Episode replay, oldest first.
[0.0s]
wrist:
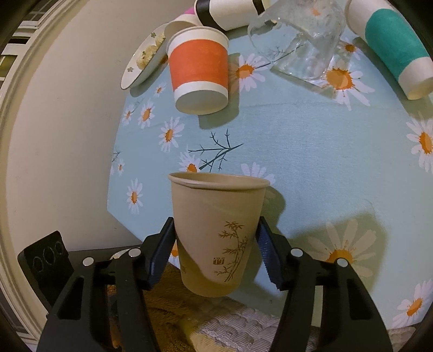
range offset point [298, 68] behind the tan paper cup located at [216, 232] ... 3 centimeters
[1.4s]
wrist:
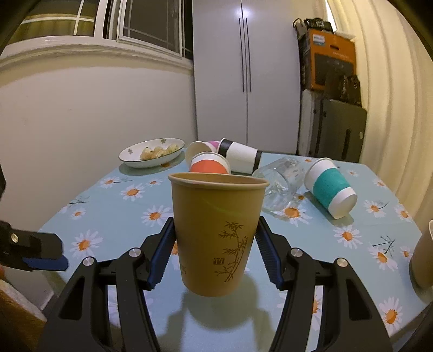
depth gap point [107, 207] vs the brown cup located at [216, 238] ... 18 centimeters
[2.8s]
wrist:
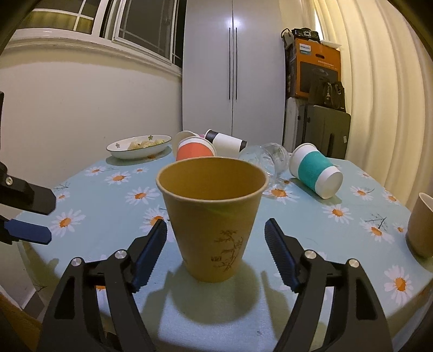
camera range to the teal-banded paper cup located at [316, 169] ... 23 centimeters
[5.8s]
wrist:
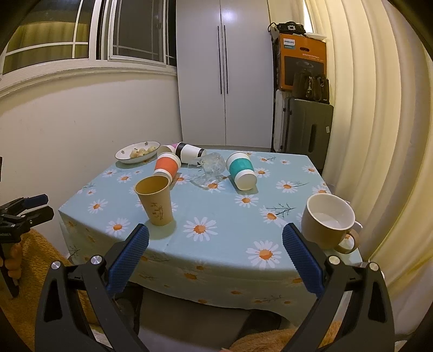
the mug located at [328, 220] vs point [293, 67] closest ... the mug located at [328, 220]
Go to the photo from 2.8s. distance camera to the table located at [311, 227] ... 17 centimeters
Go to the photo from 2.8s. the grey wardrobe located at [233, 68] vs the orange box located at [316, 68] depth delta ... 39 centimeters
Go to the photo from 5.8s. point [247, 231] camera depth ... 30 centimeters
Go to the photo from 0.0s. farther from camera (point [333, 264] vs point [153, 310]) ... point [153, 310]
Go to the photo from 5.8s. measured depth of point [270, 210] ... 35 centimeters
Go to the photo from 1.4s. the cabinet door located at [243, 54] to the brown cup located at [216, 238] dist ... 164 centimeters
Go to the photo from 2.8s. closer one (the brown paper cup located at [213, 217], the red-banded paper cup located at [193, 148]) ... the brown paper cup
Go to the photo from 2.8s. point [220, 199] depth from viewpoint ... 14 centimeters
